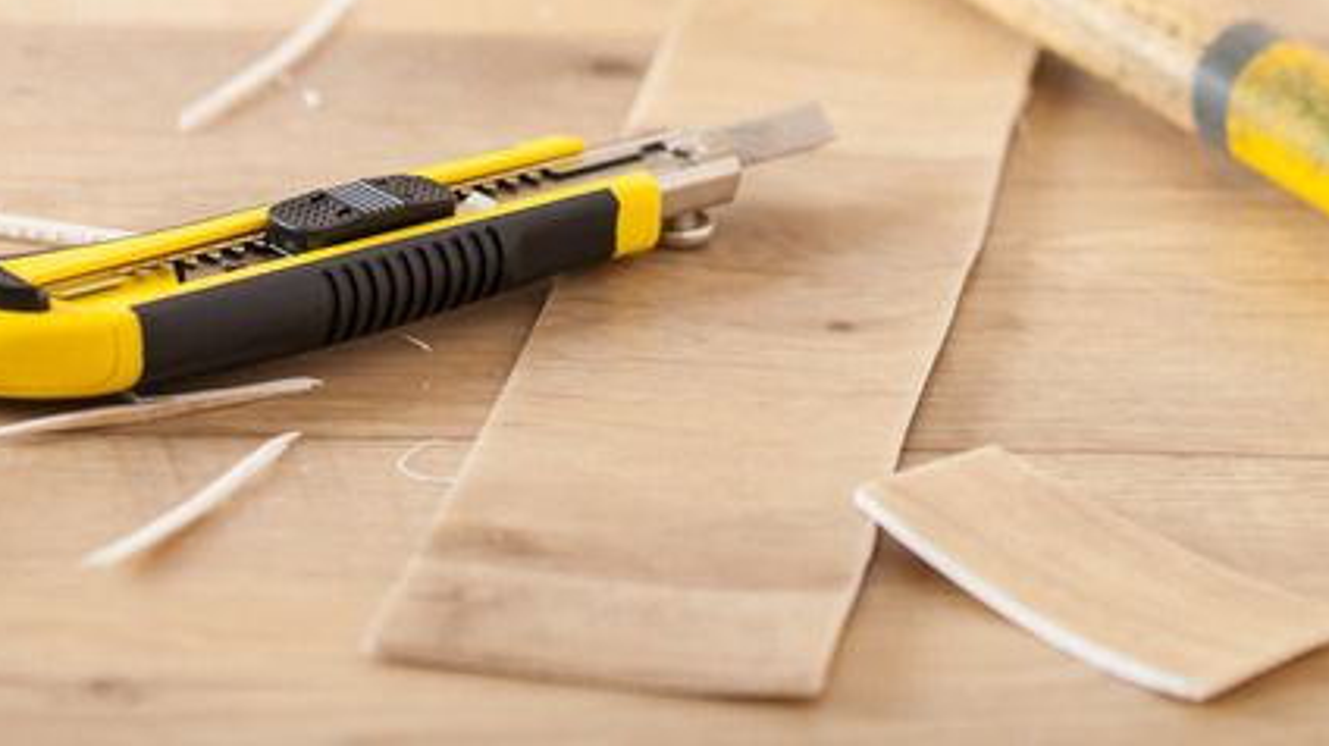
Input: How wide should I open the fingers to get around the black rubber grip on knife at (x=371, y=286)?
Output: It measures about 0.014 m.
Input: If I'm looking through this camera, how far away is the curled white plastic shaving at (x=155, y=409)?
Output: 0.576 m, roughly.
